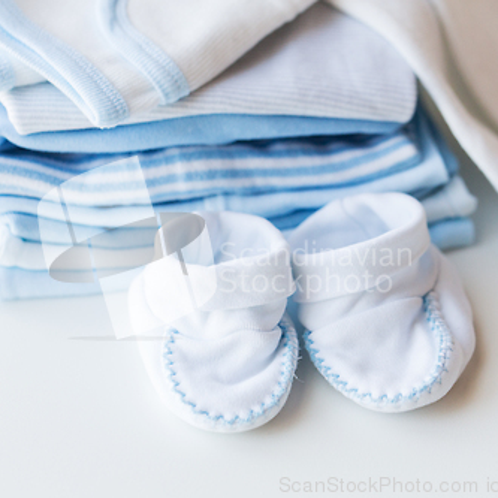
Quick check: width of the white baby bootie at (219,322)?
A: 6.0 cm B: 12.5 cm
A
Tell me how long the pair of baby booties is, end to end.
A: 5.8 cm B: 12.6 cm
B
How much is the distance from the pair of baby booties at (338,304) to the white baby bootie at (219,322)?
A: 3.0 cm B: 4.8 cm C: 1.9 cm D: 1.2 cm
B
